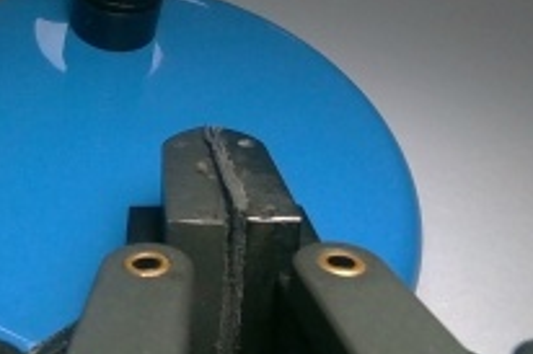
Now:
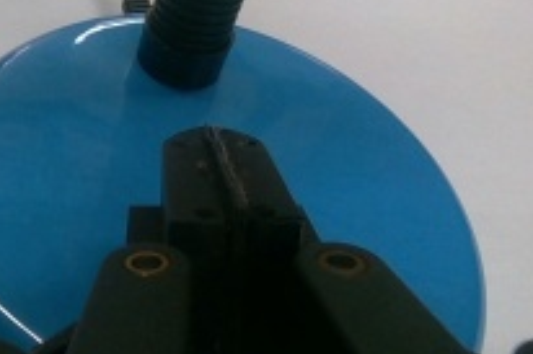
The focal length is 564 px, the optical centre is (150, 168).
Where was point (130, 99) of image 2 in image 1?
[63, 65]
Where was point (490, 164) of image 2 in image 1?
[444, 112]
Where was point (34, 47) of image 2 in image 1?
out of view
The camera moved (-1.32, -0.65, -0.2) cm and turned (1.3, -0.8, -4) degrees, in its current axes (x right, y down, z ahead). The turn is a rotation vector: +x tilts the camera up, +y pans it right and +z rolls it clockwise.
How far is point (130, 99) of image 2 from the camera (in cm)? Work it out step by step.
In image 1: (63, 65)
Lens distortion: small
With the camera's turn undone = (63, 65) rotated by (-1.3, 0.8, 4) degrees = (78, 73)
Disparity in x = 78 - 130 = -52 px
Pixels from centre = 78 - 150 = -72 px
Depth = (focal length · move right - pixels from centre · move ahead) / disparity = (564 · (-1.32) - (-72) · (-0.2)) / (-52) = (-744.48 - 14.4) / (-52) = -758.88 / (-52) = 14.6 cm
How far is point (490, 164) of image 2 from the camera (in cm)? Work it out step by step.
In image 1: (444, 112)
Lens distortion: small
With the camera's turn undone = (444, 112) rotated by (-1.3, 0.8, 4) degrees = (456, 146)
Disparity in x = 456 - 490 = -34 px
Pixels from centre = 456 - 150 = 306 px
Depth = (focal length · move right - pixels from centre · move ahead) / disparity = (564 · (-1.32) - 306 · (-0.2)) / (-34) = (-744.48 - (-61.2)) / (-34) = -683.28 / (-34) = 20.1 cm
